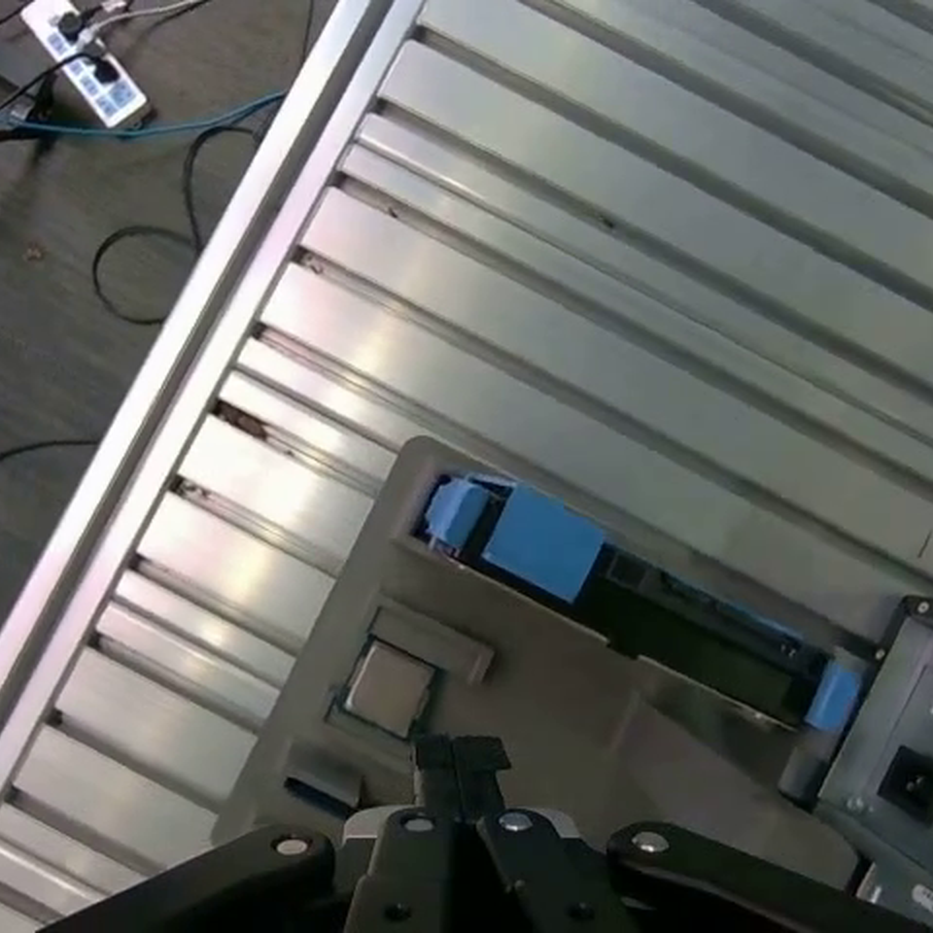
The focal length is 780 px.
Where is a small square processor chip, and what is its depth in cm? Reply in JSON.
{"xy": [389, 683], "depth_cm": 33.3}
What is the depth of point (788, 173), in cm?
35.9
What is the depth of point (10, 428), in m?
1.190
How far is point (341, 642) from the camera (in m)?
0.341
